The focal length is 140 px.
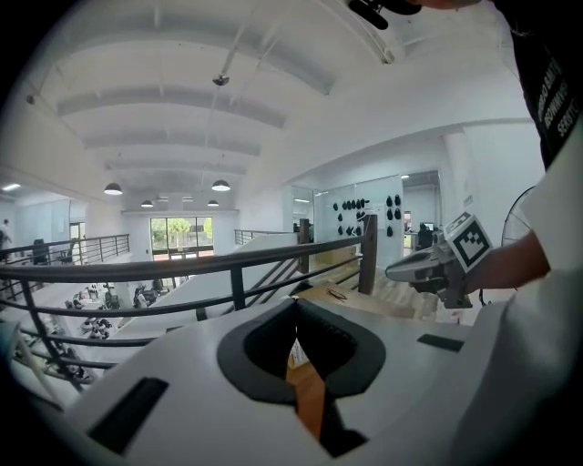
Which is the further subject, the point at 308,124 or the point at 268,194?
the point at 268,194

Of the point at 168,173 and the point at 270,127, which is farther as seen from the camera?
the point at 168,173

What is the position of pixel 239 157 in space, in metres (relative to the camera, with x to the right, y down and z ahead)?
(-1.838, -2.558, 4.239)

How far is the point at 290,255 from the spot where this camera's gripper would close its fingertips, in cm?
74.7

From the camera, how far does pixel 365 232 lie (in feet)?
5.412

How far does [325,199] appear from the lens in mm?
4577

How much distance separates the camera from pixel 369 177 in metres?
3.232

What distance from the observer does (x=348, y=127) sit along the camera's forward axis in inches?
67.51

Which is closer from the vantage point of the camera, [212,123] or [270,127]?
[212,123]

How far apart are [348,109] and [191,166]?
4.895m

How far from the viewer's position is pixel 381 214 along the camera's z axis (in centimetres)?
314.4

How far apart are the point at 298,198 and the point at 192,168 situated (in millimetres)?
3824

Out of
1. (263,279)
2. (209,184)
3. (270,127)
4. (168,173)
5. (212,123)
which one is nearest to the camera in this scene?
(263,279)

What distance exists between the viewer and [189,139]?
2.846m

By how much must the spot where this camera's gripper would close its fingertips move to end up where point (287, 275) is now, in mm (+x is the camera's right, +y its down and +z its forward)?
(-106, 800, 2505)

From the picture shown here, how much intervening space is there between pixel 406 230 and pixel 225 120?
795.4cm

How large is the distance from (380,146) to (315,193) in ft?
9.875

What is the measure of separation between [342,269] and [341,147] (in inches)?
112.62

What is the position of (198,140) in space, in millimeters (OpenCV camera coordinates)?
(-2663, -2586, 3010)

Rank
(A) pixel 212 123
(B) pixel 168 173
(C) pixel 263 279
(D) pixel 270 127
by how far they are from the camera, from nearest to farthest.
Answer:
(C) pixel 263 279, (A) pixel 212 123, (D) pixel 270 127, (B) pixel 168 173

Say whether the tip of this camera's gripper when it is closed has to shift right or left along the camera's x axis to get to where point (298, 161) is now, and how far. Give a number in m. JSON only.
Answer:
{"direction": "right", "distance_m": 0.116}

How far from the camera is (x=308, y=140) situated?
241.0 cm

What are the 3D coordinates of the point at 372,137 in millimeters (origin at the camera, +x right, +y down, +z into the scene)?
(1063, -1259, 1474)

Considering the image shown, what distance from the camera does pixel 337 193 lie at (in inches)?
165.21

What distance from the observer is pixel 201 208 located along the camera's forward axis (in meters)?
5.182

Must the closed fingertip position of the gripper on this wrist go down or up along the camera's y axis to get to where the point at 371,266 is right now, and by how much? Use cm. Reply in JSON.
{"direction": "down", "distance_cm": 39.7}

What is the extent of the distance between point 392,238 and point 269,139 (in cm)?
433.4
